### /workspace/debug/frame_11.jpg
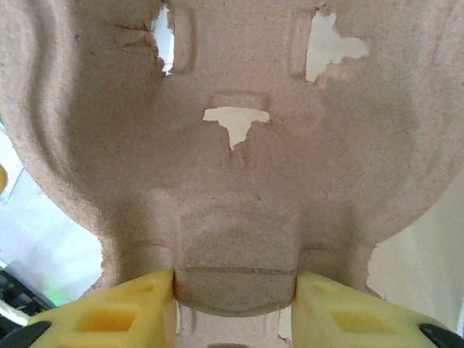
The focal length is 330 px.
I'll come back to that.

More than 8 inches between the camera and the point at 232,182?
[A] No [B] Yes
A
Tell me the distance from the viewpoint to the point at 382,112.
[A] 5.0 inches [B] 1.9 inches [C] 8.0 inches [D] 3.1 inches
D
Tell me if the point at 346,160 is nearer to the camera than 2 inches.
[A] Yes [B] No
B
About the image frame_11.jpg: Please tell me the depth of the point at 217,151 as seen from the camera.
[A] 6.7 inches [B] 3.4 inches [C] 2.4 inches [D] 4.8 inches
B
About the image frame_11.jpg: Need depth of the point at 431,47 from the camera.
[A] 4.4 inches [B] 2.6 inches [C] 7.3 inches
B
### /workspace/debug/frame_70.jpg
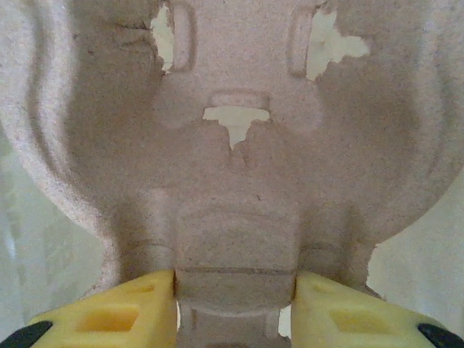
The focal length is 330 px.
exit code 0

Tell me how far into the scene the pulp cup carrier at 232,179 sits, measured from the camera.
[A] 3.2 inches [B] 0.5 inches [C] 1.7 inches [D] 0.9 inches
A
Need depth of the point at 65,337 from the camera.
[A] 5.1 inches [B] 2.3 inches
B
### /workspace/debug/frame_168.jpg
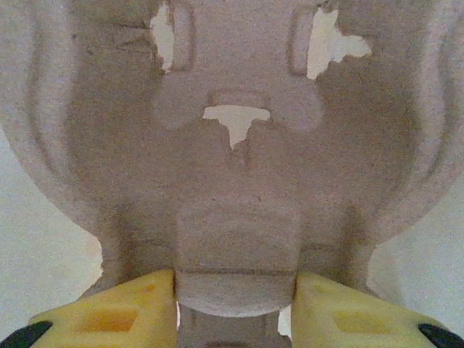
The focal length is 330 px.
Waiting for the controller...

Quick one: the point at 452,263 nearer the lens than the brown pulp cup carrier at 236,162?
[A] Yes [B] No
B
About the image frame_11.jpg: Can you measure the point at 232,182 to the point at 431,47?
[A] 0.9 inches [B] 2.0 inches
B
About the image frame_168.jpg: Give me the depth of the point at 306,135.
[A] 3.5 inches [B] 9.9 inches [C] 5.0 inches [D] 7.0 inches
A
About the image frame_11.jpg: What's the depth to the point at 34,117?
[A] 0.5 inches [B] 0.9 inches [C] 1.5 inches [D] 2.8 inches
D
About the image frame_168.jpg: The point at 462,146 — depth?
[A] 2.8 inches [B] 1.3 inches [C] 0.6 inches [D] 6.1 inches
A
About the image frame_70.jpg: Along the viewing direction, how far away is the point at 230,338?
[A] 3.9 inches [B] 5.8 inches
A
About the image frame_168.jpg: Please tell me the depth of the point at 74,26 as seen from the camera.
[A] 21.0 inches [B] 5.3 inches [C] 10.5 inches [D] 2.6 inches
D
